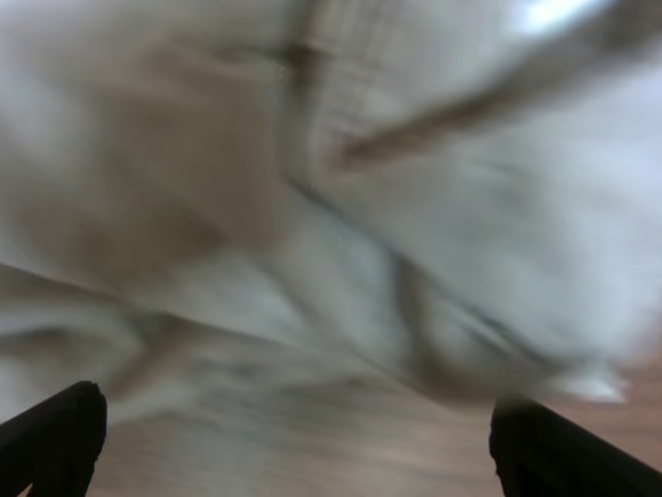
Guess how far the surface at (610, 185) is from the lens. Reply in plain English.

Maybe 140 millimeters.

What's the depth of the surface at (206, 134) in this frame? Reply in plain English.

Looks like 135 millimeters.

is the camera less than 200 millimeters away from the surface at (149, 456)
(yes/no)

yes

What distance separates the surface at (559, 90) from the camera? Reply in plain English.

It's about 135 millimeters away.

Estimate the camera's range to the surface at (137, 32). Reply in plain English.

About 128 millimeters from the camera.

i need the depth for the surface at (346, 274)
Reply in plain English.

It's 144 millimeters away.

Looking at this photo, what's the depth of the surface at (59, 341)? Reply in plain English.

About 148 millimeters from the camera.

